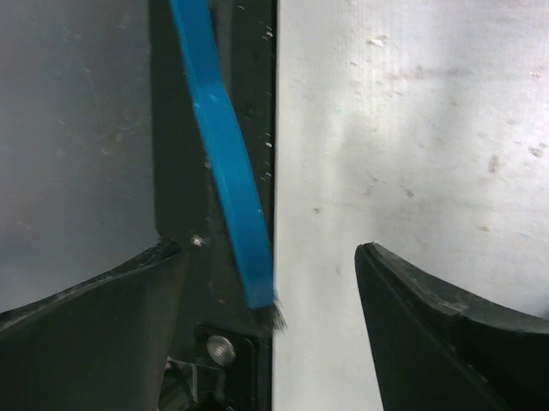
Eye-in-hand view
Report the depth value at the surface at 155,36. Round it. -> 35 cm
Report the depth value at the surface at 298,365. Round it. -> 32 cm
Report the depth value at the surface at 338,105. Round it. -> 28 cm
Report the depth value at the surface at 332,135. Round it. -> 28 cm
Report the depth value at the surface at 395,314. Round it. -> 10 cm
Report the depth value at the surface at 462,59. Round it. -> 23 cm
